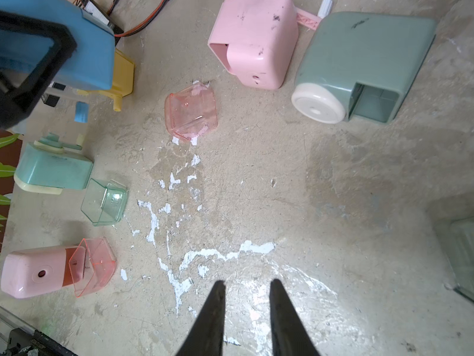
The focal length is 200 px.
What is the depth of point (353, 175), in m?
0.184
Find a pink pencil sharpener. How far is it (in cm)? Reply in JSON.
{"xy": [253, 37], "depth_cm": 18.5}
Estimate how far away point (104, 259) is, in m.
0.308
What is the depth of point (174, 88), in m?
0.302
